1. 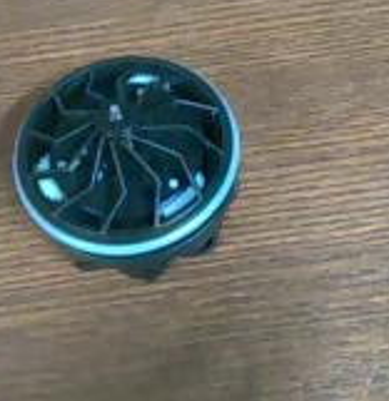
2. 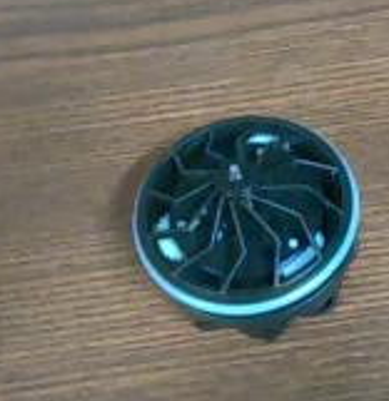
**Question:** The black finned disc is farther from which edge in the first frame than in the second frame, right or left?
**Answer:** right

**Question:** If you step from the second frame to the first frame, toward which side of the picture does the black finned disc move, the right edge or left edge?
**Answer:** left edge

